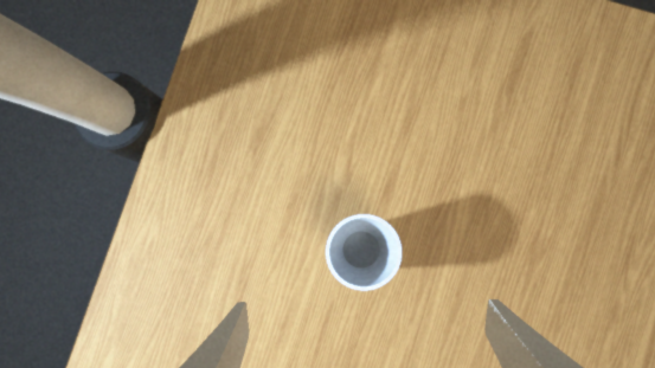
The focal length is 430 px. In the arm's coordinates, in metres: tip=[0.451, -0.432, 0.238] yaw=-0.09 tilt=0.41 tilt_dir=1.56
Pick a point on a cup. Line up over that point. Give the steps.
Cup: at (364, 252)
Where the gripper would land: (356, 264)
Offset right in the picture ≈ 0.009 m
Offset up in the picture ≈ 0.013 m
Picture right, in the arm's axes = (cos(yaw), sin(yaw)) = (cos(-0.09), sin(-0.09)) = (0.996, -0.090)
Picture up, in the arm's axes = (-sin(yaw), cos(yaw)) = (0.090, 0.996)
Move = offset right * picture right + offset up * picture up = 0.009 * (0.996, -0.090) + 0.013 * (0.090, 0.996) = (0.010, 0.012) m
Goal = tip + move = (0.451, -0.432) + (0.010, 0.012) = (0.461, -0.420) m
Length of the move = sqrt(0.010^2 + 0.012^2) = 0.016 m
Already lined up (within 0.02 m)? 0.016 < 0.02, so yes
